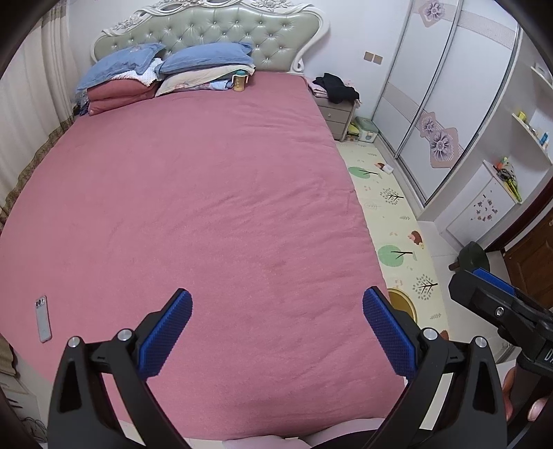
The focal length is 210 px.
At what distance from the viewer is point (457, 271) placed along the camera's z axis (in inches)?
47.06

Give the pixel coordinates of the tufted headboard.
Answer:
(221, 27)

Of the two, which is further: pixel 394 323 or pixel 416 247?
pixel 416 247

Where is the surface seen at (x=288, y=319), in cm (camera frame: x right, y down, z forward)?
(2.4, 20.2, 45.2)

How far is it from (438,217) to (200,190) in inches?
68.63

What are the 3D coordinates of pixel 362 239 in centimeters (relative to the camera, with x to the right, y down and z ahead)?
(25.9, 2.7, 61.4)

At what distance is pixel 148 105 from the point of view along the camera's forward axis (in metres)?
0.996

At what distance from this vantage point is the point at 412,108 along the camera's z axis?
1309 mm

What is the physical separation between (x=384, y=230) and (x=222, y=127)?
3.849ft

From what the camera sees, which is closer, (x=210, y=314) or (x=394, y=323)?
(x=394, y=323)

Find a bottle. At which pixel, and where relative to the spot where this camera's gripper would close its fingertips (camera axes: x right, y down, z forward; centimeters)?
(238, 79), offset (-24.7, -99.8, 96.7)

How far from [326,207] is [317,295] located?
0.937 ft

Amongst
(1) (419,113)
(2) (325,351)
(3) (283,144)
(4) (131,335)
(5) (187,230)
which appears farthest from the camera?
(1) (419,113)

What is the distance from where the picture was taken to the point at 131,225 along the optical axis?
0.533 meters

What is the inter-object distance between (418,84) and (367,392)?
2.012 meters

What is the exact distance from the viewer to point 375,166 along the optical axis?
1703mm

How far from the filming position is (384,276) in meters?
1.122

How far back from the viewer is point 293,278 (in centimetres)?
51.2

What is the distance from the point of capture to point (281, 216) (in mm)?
610
